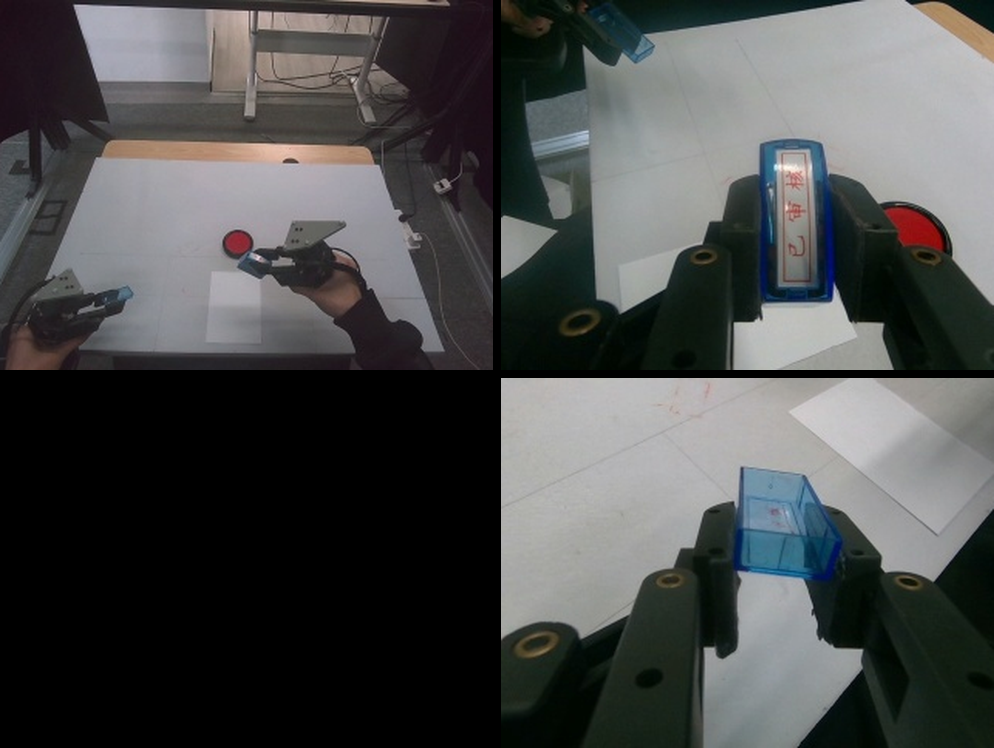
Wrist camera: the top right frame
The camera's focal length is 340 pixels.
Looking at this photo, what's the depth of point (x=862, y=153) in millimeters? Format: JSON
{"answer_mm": 323}

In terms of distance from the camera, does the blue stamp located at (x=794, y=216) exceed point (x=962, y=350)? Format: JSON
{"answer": true}

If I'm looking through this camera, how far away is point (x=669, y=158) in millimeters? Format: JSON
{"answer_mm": 327}

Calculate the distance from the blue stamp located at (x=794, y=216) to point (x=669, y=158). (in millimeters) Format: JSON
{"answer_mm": 255}

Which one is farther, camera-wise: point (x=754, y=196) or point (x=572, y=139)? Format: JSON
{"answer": "point (x=572, y=139)"}

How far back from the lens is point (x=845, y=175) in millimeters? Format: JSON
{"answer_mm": 307}

